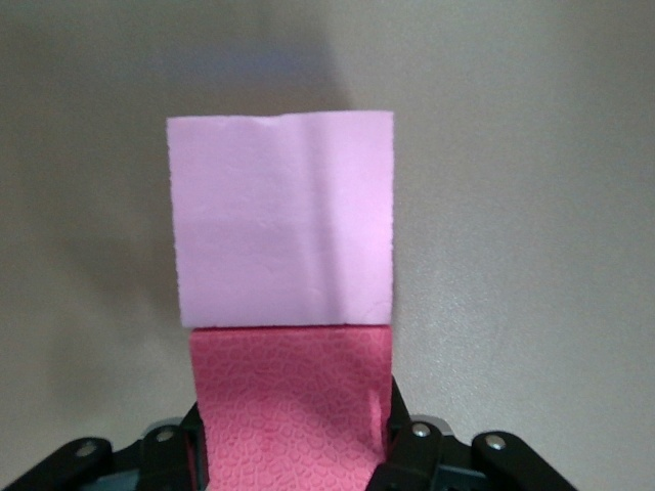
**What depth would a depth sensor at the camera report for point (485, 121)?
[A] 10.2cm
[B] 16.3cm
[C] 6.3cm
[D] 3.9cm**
B

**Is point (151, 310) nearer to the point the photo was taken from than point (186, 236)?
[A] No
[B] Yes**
A

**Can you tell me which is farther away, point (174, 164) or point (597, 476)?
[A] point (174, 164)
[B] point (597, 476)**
B

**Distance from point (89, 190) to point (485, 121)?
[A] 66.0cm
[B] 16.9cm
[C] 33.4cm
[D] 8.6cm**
B

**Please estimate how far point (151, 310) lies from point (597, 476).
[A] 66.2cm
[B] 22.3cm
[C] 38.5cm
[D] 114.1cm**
B

